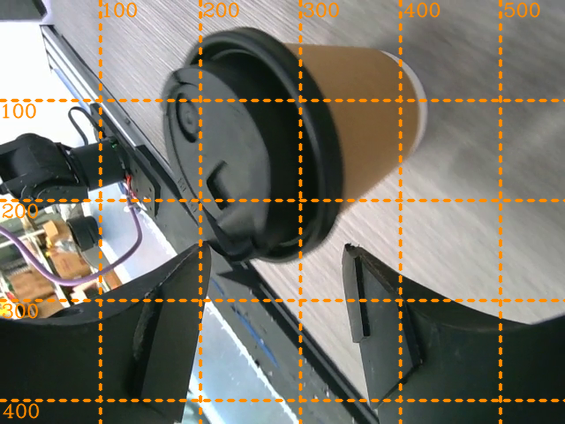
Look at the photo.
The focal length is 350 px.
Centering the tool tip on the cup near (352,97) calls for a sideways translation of 2.7 centimeters right.
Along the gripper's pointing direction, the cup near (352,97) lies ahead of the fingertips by 2.7 centimeters.
